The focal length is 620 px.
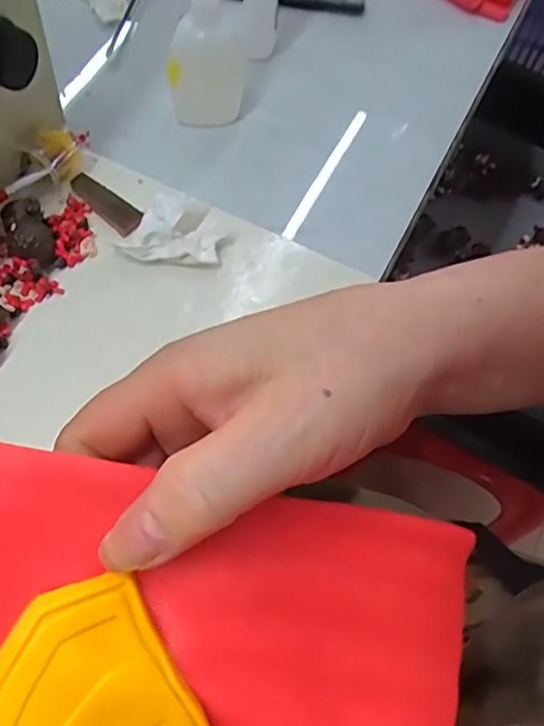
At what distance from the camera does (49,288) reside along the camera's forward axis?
1.084 ft

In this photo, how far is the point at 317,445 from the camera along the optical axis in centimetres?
16.2

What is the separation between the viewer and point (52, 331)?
1.062 ft

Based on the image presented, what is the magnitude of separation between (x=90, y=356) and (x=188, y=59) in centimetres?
18.5

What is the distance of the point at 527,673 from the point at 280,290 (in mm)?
213

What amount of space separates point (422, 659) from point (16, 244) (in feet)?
0.887

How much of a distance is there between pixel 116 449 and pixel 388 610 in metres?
0.104

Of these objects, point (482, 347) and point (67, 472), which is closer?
point (67, 472)

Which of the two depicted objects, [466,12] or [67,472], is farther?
[466,12]

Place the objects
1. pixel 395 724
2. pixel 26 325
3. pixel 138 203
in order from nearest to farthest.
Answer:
pixel 395 724
pixel 26 325
pixel 138 203

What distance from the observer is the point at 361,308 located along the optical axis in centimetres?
18.3

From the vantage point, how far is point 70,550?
6.43 inches

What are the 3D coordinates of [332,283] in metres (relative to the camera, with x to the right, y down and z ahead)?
(0.033, -0.044, 0.350)

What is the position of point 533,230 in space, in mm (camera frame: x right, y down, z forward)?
(306, -155, 763)

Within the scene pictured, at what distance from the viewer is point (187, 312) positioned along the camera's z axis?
13.15 inches

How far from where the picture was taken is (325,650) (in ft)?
0.623

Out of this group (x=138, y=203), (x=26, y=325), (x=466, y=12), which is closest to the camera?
(x=26, y=325)

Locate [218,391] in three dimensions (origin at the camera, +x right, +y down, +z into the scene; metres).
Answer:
(-0.016, 0.008, 0.177)

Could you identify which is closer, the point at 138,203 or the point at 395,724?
the point at 395,724

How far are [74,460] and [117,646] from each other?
0.169 ft

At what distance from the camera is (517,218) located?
0.769 metres

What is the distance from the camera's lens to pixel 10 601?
0.506 feet

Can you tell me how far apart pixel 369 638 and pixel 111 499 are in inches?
3.77
